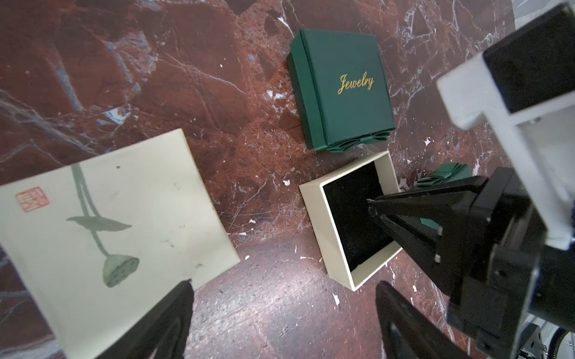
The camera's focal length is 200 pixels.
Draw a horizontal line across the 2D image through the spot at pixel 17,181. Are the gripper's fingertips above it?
No.
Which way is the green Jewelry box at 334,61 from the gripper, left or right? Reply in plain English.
To reach the green Jewelry box at 334,61, the hand has to go right.
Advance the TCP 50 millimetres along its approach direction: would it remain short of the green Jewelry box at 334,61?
yes
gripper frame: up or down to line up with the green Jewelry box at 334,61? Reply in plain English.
In the gripper's frame, pointing straight at the green Jewelry box at 334,61 requires the gripper to move up.
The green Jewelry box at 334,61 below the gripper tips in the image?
No.
